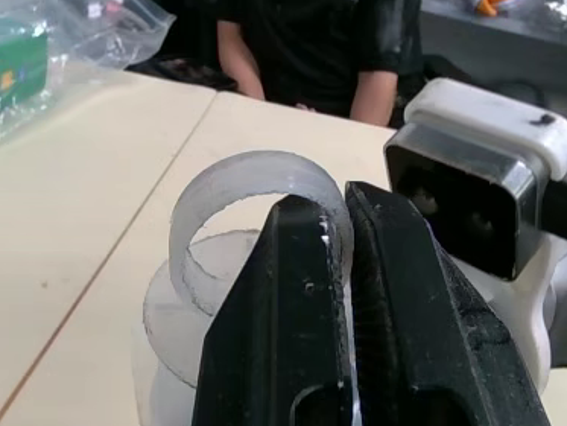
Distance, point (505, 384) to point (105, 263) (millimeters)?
385 millimeters
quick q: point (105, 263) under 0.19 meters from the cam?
No
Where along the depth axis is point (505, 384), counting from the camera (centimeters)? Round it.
6 centimeters
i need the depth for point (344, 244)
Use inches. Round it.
3 inches
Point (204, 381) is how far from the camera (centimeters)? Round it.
6 centimeters
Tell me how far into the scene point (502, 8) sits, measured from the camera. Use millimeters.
1398 millimeters
